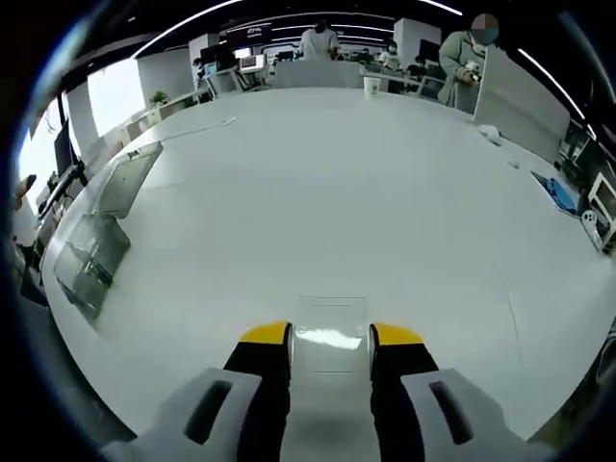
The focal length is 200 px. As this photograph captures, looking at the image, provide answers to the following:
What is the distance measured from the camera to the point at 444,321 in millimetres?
116

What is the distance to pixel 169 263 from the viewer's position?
0.15 m

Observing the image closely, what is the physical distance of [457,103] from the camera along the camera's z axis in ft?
2.58

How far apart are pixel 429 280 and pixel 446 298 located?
0.02 meters

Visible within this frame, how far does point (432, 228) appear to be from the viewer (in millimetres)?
178

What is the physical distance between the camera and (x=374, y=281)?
142 millimetres

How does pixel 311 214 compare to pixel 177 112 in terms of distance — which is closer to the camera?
pixel 311 214

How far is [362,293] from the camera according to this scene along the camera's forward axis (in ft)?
0.45

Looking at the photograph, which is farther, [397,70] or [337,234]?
[397,70]

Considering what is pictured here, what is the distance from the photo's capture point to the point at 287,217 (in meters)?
0.19

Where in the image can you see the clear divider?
(329, 332)

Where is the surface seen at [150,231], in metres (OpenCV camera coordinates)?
(-0.206, -0.003, 0.178)

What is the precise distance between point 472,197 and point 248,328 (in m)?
0.29

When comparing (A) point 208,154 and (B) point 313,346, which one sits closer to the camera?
(B) point 313,346

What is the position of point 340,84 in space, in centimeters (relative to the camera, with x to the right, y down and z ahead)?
(9.1, -77.9, 84.1)

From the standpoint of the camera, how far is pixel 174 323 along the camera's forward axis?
0.11m

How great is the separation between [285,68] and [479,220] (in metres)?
1.11

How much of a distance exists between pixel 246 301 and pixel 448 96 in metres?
1.42
